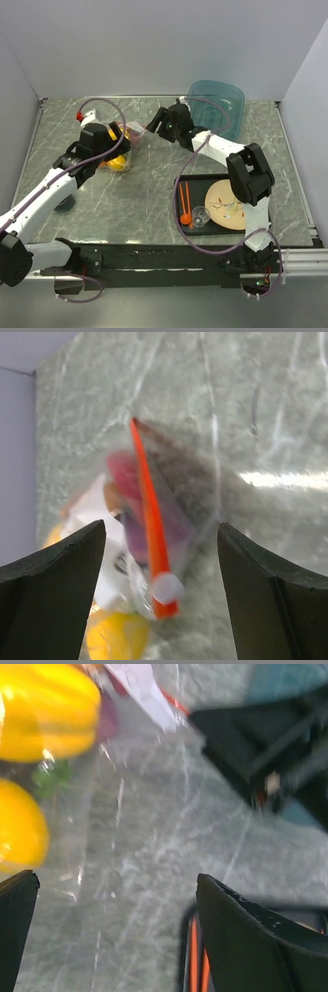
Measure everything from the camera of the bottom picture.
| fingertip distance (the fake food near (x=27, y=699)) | 13.8 cm |
